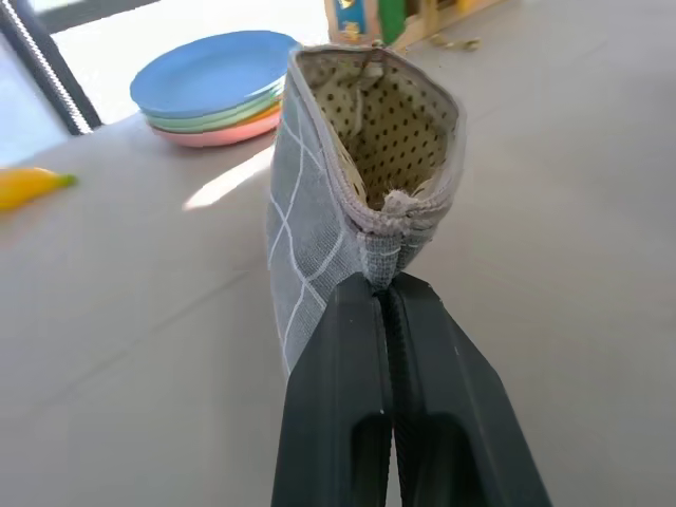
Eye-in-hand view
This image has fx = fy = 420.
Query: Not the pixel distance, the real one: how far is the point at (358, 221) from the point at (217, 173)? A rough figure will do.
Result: 34 centimetres
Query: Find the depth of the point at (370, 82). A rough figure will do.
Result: 16 centimetres
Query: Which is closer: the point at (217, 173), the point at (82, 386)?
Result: the point at (82, 386)
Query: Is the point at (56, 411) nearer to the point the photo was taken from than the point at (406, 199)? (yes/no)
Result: no
